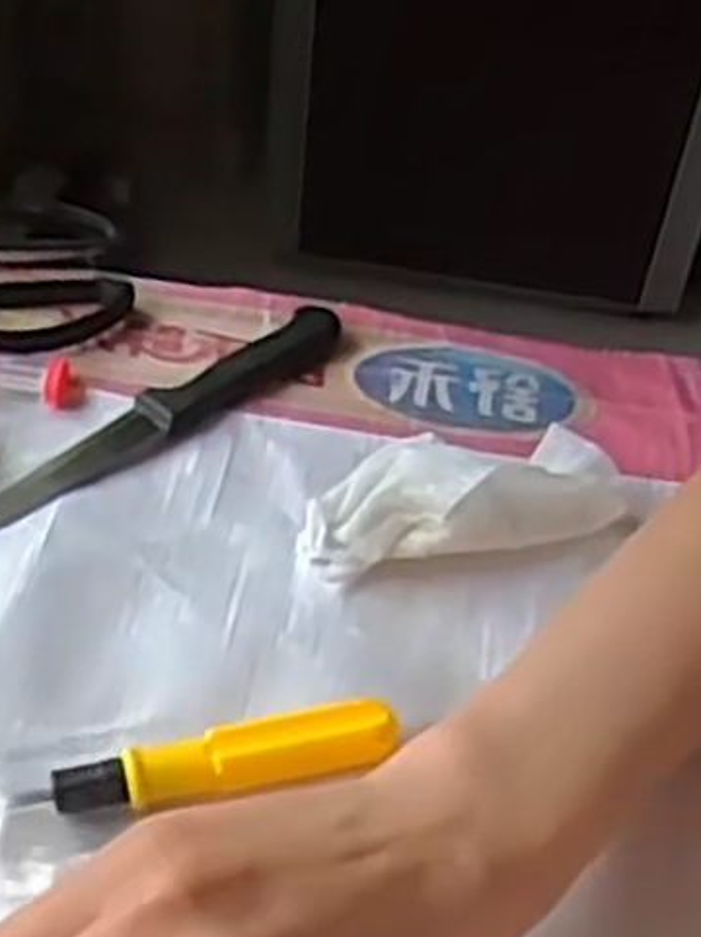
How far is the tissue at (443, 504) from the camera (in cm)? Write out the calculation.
Edge pixels: (297, 543), (626, 483)
Real size ~ 11.2 cm
Size in the image = sqrt((626 - 297)**2 + (543 - 483)**2) = 334 px
Focal length ~ 1410 px
Distance from the camera = focal length * real size / size in the image = 1410 * 11.2 / 334 = 47.3 cm
